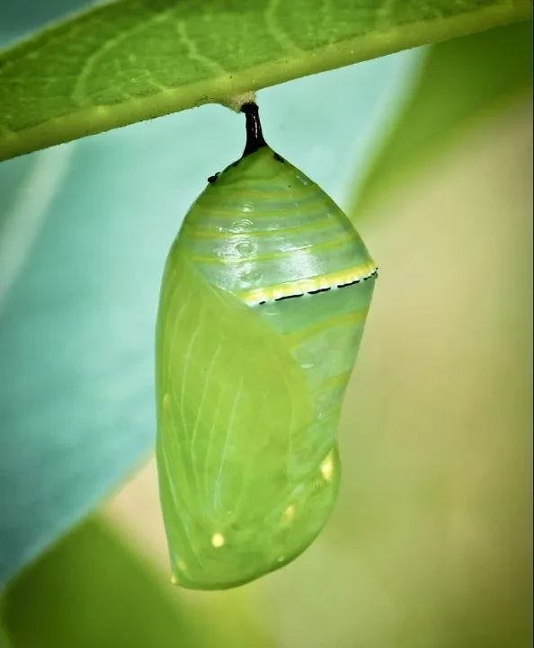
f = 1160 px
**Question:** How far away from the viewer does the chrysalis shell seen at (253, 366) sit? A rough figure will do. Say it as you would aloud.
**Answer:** Seven centimetres.

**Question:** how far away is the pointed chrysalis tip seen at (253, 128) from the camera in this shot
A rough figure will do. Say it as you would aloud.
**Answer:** Seven centimetres.

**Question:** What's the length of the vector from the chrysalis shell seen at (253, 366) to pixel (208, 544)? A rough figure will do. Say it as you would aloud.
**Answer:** One centimetre.

